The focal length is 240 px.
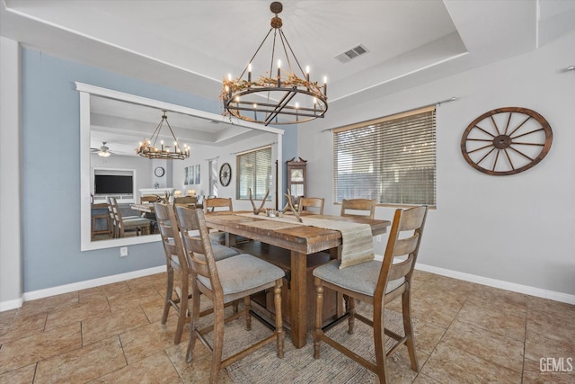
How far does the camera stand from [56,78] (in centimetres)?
248

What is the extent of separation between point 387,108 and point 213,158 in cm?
278

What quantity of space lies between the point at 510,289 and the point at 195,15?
14.2 ft

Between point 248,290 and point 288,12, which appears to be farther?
point 288,12

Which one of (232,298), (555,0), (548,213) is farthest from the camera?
(548,213)

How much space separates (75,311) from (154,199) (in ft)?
4.93

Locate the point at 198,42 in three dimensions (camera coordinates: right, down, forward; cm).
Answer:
(-105, -175, 284)

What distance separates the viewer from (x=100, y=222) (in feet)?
9.00

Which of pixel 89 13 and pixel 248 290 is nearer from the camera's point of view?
pixel 248 290

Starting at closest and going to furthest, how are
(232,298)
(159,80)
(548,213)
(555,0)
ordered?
1. (232,298)
2. (555,0)
3. (548,213)
4. (159,80)

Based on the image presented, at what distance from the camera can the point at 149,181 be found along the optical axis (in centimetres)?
324

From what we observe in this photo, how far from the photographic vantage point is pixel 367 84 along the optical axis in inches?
131

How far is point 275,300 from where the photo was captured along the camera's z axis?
1.53 m

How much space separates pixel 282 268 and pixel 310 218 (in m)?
0.54

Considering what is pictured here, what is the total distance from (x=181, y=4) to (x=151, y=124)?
150 cm

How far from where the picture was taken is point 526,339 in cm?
173

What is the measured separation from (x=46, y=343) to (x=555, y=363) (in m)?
3.34

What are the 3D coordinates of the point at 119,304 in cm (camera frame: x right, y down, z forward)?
(-157, 105, 226)

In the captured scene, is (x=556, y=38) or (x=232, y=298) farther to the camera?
(x=556, y=38)

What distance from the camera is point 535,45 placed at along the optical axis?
238 centimetres

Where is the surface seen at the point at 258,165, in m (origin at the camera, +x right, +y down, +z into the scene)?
(-0.54, -0.50, 4.44)

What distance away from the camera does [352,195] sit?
13.3 feet

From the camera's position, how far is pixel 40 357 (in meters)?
1.55
